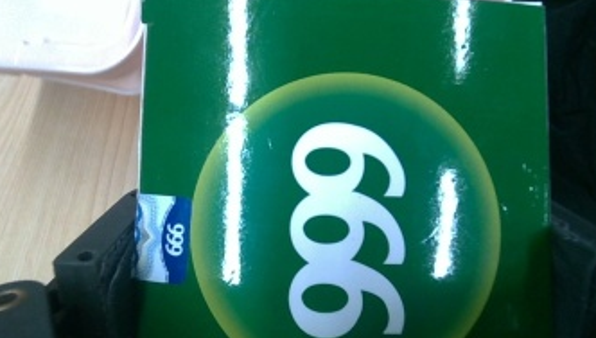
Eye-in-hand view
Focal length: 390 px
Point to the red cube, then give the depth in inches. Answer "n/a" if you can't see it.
n/a

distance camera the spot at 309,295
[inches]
2.8 inches

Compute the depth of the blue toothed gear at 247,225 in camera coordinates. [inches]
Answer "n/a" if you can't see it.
n/a

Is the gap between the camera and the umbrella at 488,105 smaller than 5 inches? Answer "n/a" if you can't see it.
n/a

